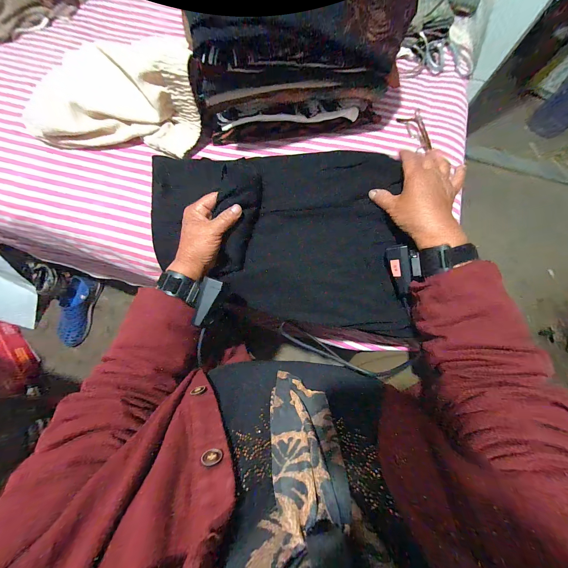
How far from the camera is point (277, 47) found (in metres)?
0.378

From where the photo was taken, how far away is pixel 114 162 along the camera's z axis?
0.471 metres

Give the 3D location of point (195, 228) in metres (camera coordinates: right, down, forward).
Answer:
(-0.124, -0.077, 0.338)

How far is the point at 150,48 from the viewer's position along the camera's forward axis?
35.0cm

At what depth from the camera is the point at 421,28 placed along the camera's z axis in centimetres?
52.3

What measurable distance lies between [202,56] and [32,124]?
32.3 cm

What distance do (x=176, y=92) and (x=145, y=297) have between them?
333 millimetres

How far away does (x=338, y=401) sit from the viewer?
0.977 feet

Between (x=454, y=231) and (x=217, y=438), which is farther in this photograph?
(x=454, y=231)

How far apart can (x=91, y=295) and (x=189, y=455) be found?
3.428 ft

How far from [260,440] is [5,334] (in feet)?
4.179

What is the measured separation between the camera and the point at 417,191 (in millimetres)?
329

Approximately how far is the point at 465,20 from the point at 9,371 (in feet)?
5.806

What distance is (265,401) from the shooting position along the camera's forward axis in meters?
0.255

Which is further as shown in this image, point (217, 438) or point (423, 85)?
point (423, 85)

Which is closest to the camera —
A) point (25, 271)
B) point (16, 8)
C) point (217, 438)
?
point (217, 438)

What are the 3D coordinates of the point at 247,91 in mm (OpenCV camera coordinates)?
(-62, -329, 414)

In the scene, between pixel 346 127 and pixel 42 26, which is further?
pixel 42 26

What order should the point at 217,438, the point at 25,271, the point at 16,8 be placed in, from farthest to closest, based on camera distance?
the point at 25,271, the point at 16,8, the point at 217,438

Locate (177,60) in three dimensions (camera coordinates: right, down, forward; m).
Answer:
(-0.150, -0.314, 0.340)

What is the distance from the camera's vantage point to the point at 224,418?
0.736 feet

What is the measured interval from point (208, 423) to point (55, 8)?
93.9 cm

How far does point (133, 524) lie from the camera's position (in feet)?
0.450
